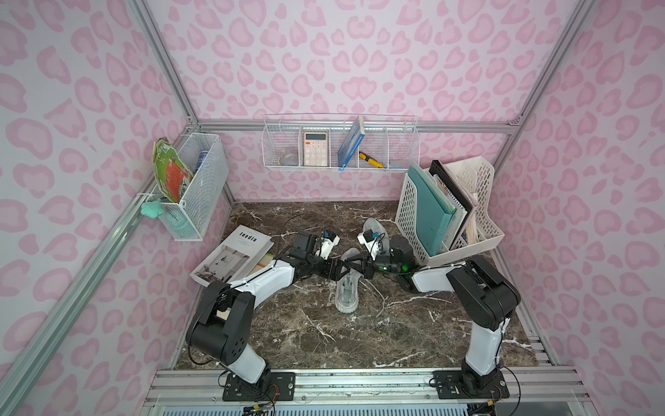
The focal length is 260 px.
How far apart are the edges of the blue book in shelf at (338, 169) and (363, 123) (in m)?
0.193
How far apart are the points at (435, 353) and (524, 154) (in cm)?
79.0
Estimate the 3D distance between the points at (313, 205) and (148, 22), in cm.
79.9
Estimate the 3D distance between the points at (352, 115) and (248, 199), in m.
0.652
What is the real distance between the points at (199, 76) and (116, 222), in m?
0.529
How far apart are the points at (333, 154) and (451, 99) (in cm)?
47.2
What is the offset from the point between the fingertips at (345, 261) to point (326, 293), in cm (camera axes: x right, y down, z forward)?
-6.7, 12.3, 6.1
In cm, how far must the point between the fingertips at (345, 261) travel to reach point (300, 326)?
26.1
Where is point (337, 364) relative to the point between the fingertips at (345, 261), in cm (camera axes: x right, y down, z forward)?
-2.4, 30.0, -8.6
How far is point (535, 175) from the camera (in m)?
0.927
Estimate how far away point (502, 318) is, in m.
0.513
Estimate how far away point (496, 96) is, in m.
0.912
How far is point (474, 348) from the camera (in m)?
0.620
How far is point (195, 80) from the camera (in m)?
0.860
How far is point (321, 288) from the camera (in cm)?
95.1
